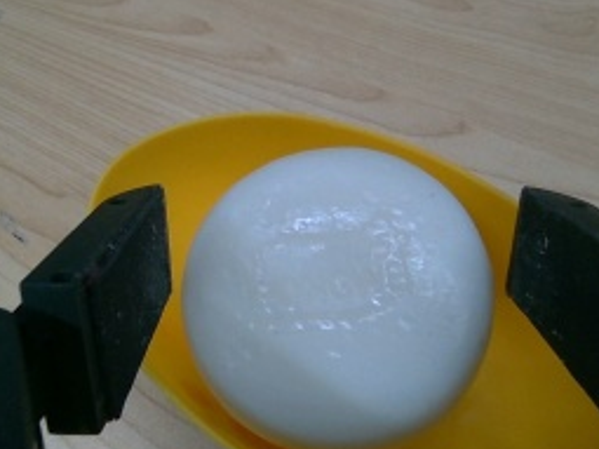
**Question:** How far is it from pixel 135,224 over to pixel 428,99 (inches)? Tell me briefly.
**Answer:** Taking depth into account, pixel 135,224 and pixel 428,99 are 5.6 inches apart.

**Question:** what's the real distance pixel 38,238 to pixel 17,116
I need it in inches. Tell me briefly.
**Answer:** distance from pixel 38,238 to pixel 17,116 is roughly 2.4 inches

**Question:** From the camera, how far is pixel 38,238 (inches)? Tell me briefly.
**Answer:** Pixel 38,238 appears at a camera distance of 7.3 inches.

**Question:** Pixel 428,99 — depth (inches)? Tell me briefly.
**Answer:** The distance between the lens and pixel 428,99 is 7.6 inches.

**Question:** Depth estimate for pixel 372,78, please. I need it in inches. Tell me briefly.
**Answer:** The estimated depth of pixel 372,78 from the camera is 7.9 inches.

